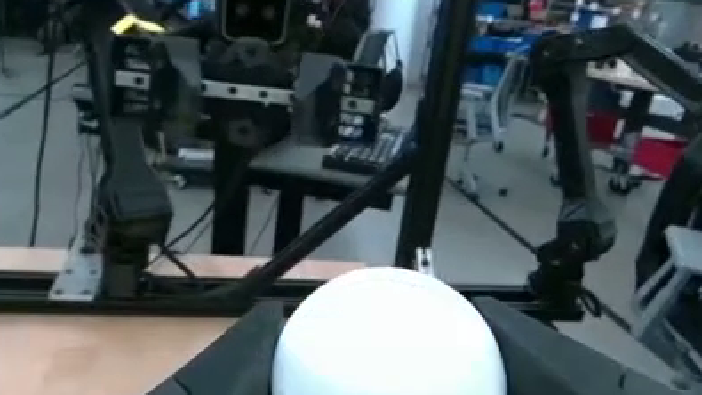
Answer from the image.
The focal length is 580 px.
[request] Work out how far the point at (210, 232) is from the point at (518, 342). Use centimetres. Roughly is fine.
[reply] About 118 cm apart.
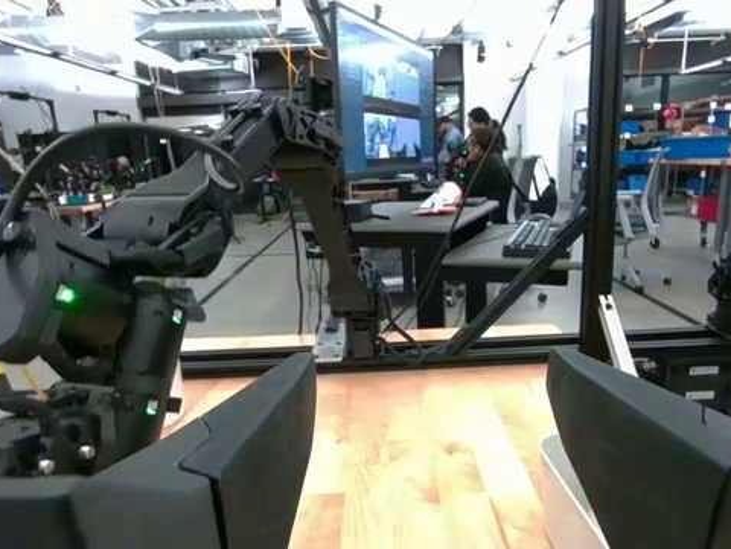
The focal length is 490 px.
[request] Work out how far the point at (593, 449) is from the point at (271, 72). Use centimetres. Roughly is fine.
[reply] About 585 cm apart.
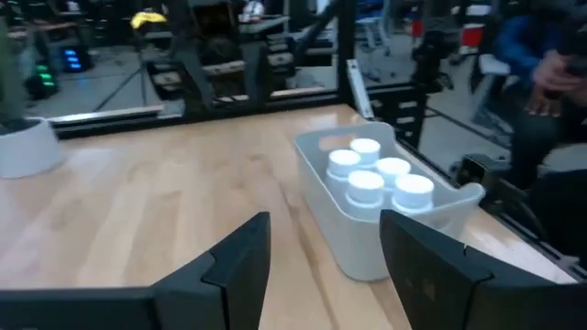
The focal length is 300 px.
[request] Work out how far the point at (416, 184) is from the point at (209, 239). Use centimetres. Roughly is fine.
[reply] About 24 cm apart.
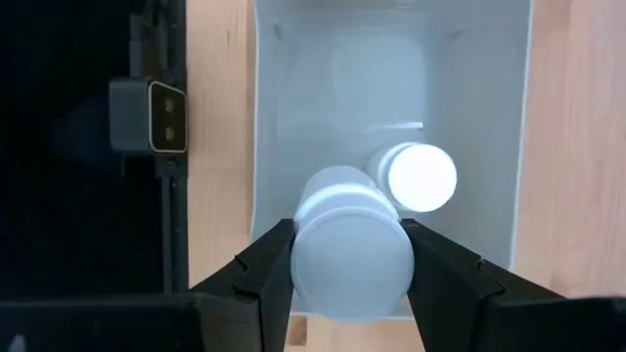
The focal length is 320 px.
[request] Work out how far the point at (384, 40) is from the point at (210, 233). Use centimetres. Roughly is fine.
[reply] About 19 cm apart.
